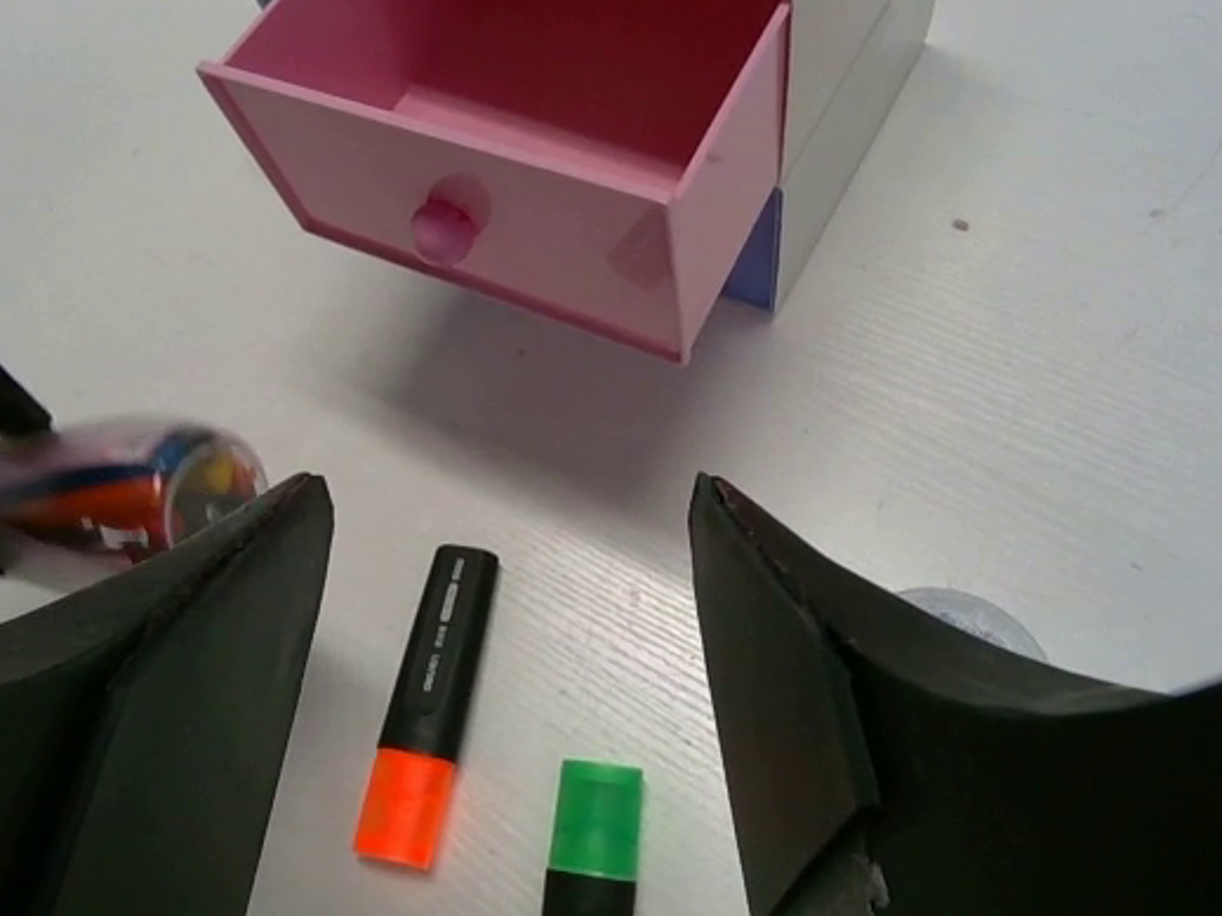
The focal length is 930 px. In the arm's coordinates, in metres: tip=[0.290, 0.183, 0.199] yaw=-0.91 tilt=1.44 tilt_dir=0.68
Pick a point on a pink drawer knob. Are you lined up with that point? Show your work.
Pink drawer knob: pixel (443, 229)
Spot straight below the gripper: (629, 731)
Gap right in the image ≈ -0.034 m
Gap up in the image ≈ 0.113 m
Image right, in the arm's axes = (cos(yaw), sin(yaw)) = (cos(-0.91), sin(-0.91)) = (0.614, -0.790)
Image up, in the arm's axes = (-sin(yaw), cos(yaw)) = (0.790, 0.614)
Move = gap right * image right + gap up * image up = -0.034 * (0.614, -0.790) + 0.113 * (0.790, 0.614) = (0.068, 0.096) m
New position = tip + move = (0.290, 0.183) + (0.068, 0.096) = (0.358, 0.279) m
Distance to move = sqrt(0.068^2 + 0.096^2) = 0.118 m
Lined up (within 0.02 m)? 0.118 >= 0.02, so no
